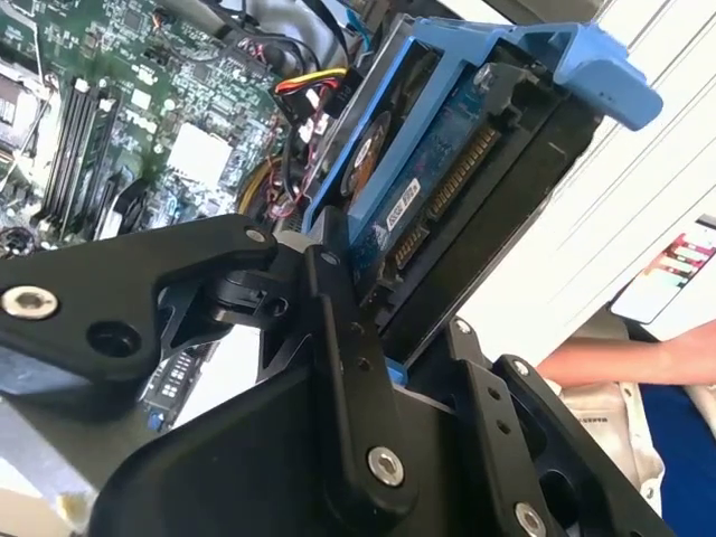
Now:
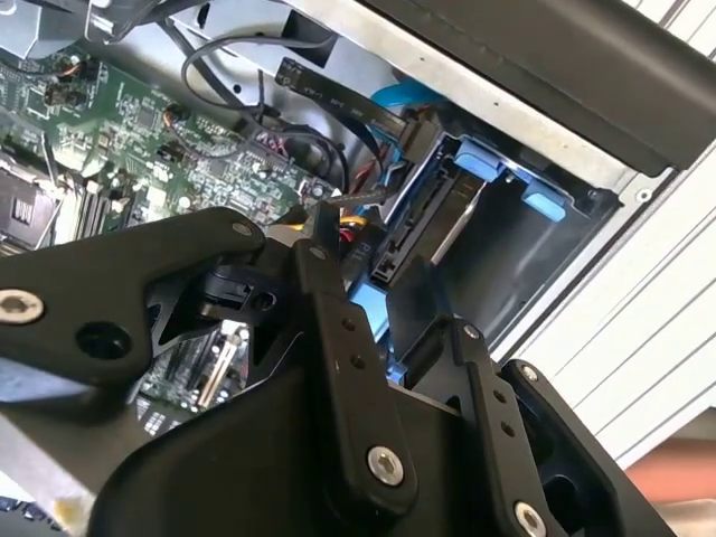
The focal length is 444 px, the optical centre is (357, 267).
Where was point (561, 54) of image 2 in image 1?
out of view
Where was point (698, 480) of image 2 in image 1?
[604, 374]
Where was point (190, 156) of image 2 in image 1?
[175, 59]
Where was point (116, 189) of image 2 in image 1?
[103, 90]
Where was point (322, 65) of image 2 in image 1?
out of view
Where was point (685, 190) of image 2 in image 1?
hidden
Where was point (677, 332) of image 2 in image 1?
[589, 235]
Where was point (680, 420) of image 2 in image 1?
[590, 314]
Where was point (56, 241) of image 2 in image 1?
[39, 144]
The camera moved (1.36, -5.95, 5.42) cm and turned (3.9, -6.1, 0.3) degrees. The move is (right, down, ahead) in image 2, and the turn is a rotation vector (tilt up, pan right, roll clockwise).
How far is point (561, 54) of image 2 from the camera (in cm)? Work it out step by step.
Match in image 1: out of view, so can't triangulate
Estimated depth ≈ 13.6 cm
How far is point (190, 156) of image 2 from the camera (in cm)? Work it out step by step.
Match in image 1: (175, 59)
Lens distortion: small
Without the rotation = (175, 59) rotated by (-3.9, 6.1, -0.3) degrees = (231, 102)
Parallax in y = 102 - 156 = -54 px
Pixels from centre = 102 - 267 = -165 px
Depth = (focal length × move down - pixels from centre × move ahead) / parallax = (444 × (-5.95) - (-165) × 5.42) / (-54) = (-2641.8 - (-894.3)) / (-54) = -1747.5 / (-54) = 32.4 cm
